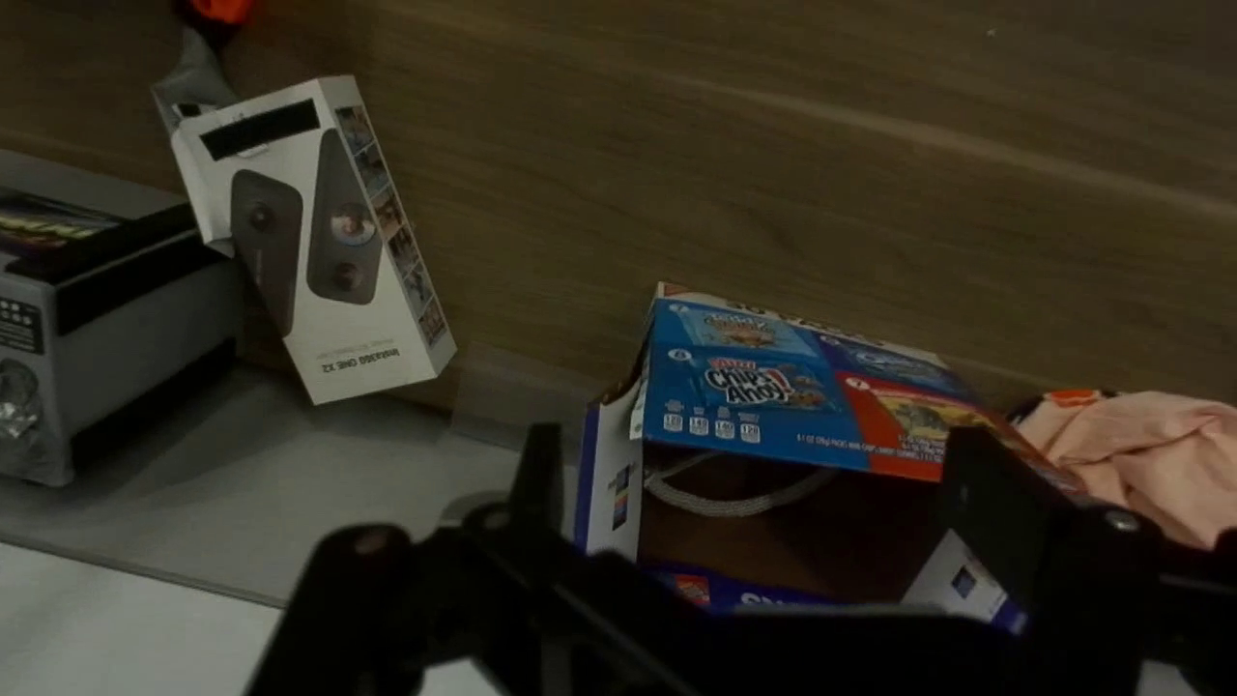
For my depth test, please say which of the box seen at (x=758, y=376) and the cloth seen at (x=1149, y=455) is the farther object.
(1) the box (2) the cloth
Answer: (2) the cloth
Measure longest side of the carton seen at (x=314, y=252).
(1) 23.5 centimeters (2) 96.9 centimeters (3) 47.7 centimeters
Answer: (1) 23.5 centimeters
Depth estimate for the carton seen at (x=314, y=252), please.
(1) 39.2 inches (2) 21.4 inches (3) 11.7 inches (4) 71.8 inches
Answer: (2) 21.4 inches
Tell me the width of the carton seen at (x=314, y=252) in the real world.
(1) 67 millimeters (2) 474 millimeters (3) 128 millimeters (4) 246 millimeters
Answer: (3) 128 millimeters
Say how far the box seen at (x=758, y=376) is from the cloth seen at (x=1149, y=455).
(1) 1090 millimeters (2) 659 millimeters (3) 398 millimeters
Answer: (3) 398 millimeters
